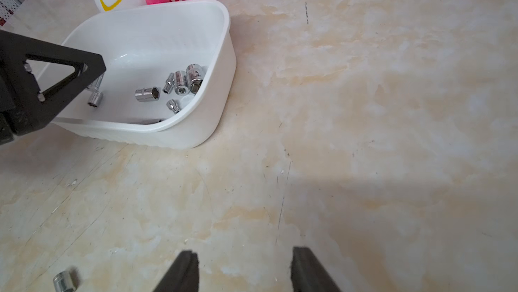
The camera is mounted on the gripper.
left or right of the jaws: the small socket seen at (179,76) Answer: Left.
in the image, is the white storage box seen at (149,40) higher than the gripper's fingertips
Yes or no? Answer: Yes.
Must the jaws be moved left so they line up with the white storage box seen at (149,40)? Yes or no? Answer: yes
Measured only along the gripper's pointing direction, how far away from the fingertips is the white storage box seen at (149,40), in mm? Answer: About 296 mm, forward only.
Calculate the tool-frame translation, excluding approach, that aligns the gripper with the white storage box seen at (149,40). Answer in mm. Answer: Move the gripper 135 mm to the left and 47 mm up.
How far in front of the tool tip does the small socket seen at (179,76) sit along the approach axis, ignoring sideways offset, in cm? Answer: Looks like 23.6 cm.
